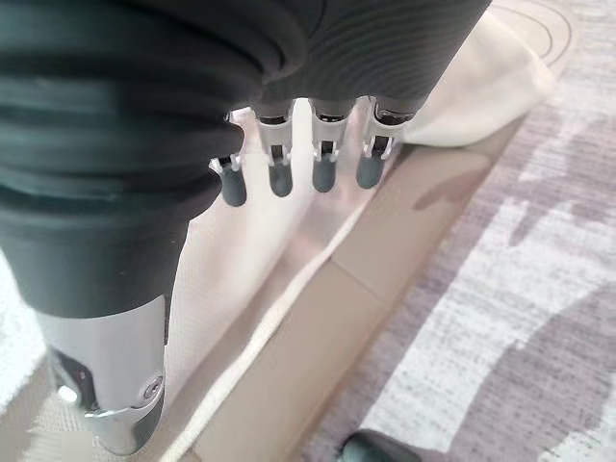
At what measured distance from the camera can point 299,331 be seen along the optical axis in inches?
11.01

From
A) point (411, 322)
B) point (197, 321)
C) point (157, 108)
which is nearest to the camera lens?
point (157, 108)

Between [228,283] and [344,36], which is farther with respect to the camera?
[228,283]

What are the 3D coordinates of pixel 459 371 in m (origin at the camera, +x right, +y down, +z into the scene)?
(0.229, 0.173, 0.420)

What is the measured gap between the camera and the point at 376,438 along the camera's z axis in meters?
0.403

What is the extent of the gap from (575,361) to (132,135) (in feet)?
1.790

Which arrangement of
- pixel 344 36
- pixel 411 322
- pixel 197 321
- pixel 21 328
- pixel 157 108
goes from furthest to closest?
pixel 411 322 > pixel 197 321 > pixel 21 328 > pixel 344 36 > pixel 157 108

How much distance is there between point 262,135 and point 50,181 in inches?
4.26

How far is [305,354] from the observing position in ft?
0.894

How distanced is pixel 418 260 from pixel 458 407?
0.238 meters

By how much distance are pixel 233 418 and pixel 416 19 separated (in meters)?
0.280

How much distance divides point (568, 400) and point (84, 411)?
0.522 meters

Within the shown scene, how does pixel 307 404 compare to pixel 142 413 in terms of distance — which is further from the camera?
pixel 307 404

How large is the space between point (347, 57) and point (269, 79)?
24mm

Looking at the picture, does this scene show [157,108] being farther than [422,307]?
No

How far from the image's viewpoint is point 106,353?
6.3cm

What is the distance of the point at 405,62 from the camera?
0.081 metres

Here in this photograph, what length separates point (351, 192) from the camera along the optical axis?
309 millimetres

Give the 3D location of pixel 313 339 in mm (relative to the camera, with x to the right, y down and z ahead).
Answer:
(18, 86, 278)

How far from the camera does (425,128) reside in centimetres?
32.8

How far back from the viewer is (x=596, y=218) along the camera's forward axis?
0.452 metres

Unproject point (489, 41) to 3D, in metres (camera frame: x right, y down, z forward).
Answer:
(0.210, -0.219, 0.325)

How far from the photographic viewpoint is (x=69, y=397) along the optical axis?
2.54 inches
